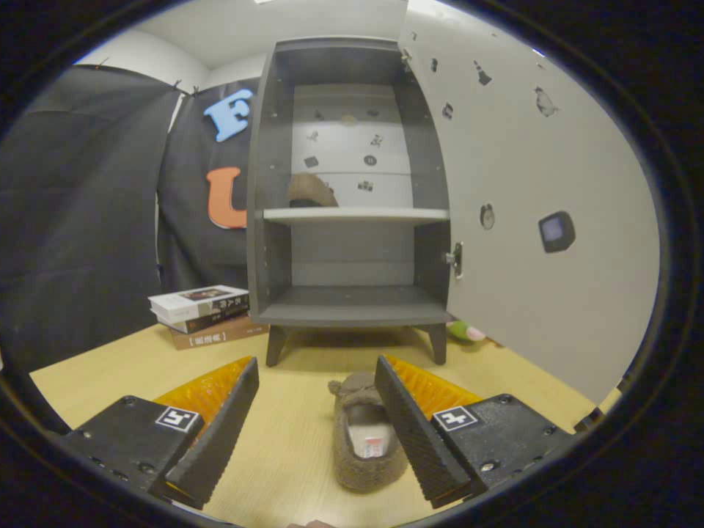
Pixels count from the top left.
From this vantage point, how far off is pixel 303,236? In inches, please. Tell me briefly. Estimated at 24.7 inches.
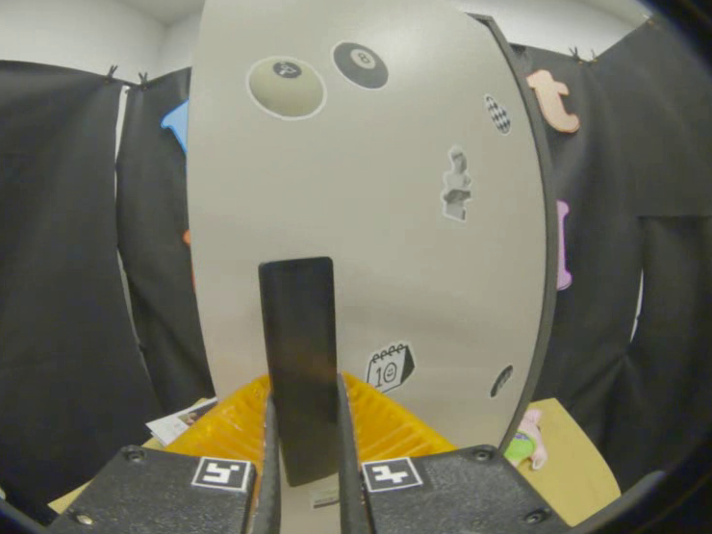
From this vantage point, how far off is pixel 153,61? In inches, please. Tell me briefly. Estimated at 42.7 inches.
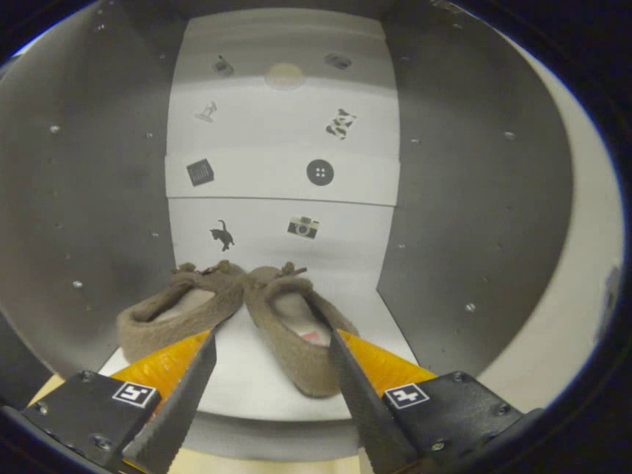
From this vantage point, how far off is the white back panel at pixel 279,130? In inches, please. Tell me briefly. Estimated at 11.6 inches.
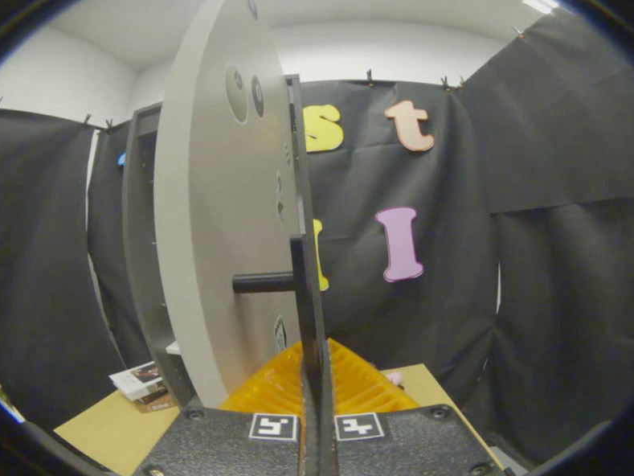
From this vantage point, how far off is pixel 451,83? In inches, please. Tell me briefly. Estimated at 37.1 inches.
